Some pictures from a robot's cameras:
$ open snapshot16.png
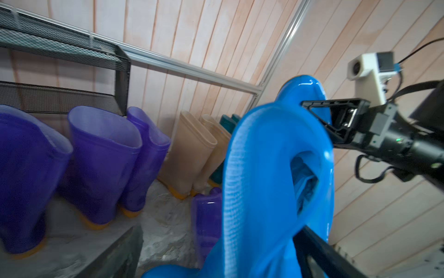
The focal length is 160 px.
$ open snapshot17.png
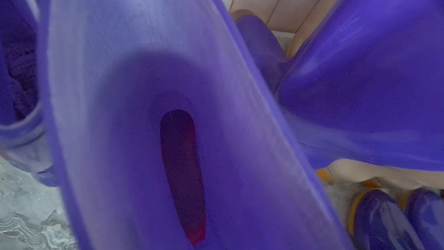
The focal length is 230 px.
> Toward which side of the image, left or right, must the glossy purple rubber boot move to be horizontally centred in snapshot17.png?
left
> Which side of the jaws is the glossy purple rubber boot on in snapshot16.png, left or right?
left
